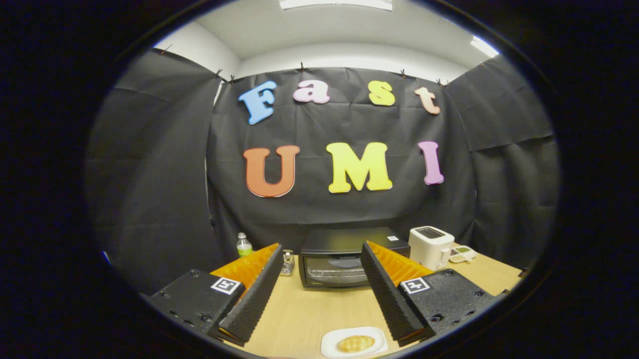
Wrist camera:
- the black toaster oven located at column 344, row 257 distance from lens (cm): 40
- the surface at column 439, row 230 vs the surface at column 427, row 127 farther: surface at column 427, row 127
- less depth (the surface at column 278, row 183 vs the white pop-up toaster located at column 430, row 246): white pop-up toaster located at column 430, row 246
- excess range of the surface at column 320, row 172 relative to the green label located at column 243, row 245 (cm): 33
- 3D distance between the black toaster oven located at column 344, row 257 and the white pop-up toaster located at column 430, row 246 (cm): 32
